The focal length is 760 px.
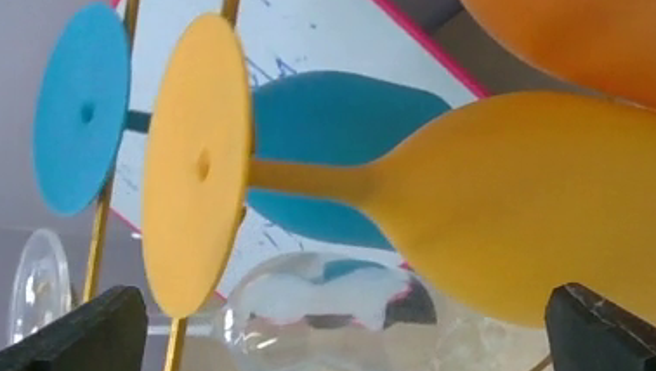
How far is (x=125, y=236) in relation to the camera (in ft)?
3.703

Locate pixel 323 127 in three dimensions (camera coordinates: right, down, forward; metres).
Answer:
(-0.001, -0.023, 0.302)

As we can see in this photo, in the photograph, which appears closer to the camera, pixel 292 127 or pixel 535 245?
pixel 535 245

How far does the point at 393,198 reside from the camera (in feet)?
0.673

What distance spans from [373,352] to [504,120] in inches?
6.65

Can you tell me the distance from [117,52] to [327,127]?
0.288 feet

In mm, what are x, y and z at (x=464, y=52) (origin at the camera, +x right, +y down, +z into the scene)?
(111, -107, 615)

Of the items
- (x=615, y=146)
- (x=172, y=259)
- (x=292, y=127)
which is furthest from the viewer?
(x=292, y=127)

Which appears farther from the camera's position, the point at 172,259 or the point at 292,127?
the point at 292,127

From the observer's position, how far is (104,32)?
25.9 centimetres

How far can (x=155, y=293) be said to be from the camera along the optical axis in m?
0.197

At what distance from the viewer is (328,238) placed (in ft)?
1.081

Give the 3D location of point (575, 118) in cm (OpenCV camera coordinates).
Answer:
(7.3, -2.0, 22.2)

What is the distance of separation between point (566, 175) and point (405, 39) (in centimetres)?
25.4

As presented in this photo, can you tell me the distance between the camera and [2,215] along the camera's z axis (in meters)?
0.988

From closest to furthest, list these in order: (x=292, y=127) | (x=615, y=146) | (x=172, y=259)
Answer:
(x=172, y=259) < (x=615, y=146) < (x=292, y=127)

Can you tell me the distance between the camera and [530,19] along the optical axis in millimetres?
207

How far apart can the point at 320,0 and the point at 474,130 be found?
26.9 cm

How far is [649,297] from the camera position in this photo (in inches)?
8.95

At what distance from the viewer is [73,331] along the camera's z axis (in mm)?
114

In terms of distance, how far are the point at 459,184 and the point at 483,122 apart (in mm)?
22

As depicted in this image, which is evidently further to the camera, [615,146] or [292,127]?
[292,127]

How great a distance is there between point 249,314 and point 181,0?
0.862 ft
